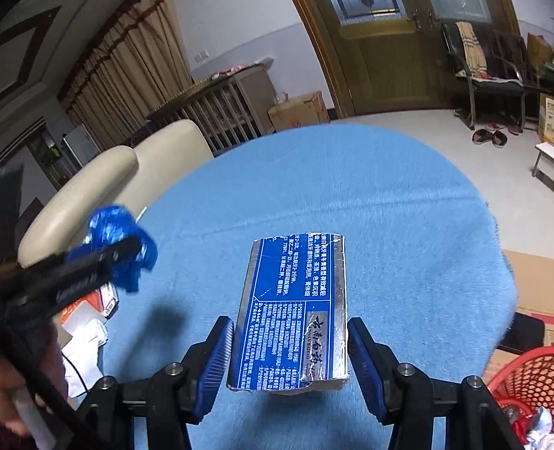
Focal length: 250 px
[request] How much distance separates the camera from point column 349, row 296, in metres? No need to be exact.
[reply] 0.23m
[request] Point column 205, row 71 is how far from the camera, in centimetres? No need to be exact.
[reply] 236cm
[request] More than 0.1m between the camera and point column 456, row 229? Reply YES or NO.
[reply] YES
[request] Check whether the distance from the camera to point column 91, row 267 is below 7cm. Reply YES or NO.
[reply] NO
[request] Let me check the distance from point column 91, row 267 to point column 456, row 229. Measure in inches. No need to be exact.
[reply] 13in
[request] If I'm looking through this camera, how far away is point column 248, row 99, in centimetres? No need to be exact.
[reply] 190cm
